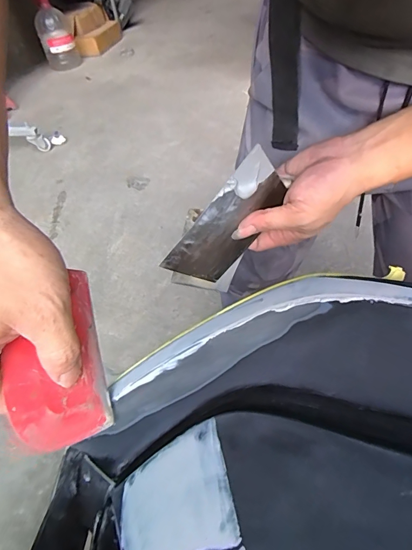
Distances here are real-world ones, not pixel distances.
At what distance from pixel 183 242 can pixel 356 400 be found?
22.4 centimetres

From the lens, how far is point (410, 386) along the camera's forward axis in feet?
0.515

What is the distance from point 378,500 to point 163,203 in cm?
145.3

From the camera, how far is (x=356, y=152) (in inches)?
12.80

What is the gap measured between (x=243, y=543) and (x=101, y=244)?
1.328 metres

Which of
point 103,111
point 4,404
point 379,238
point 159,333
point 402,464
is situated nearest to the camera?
point 402,464

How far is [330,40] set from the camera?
1.270ft

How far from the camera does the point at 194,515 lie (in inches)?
7.61

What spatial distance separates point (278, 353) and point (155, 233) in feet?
4.059

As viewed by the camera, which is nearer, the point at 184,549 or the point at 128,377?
the point at 184,549

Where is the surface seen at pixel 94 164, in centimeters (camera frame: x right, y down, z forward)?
(-50.6, -50.4, 176.9)

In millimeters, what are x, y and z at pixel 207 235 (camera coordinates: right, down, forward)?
(1, -38, 365)

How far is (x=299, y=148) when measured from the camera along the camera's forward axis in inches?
17.60

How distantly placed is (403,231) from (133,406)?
0.370 m

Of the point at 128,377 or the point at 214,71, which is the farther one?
the point at 214,71

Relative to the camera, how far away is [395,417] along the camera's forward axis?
0.533ft

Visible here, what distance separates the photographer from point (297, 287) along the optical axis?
7.96 inches

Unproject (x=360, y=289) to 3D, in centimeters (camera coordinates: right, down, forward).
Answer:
(7.3, 0.7, 17.8)

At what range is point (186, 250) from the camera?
0.368 metres

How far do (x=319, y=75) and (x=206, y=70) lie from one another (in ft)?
7.885

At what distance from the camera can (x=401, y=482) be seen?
0.134 metres

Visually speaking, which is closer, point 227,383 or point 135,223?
point 227,383

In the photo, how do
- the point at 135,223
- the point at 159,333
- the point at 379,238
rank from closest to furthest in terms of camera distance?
the point at 379,238 < the point at 159,333 < the point at 135,223
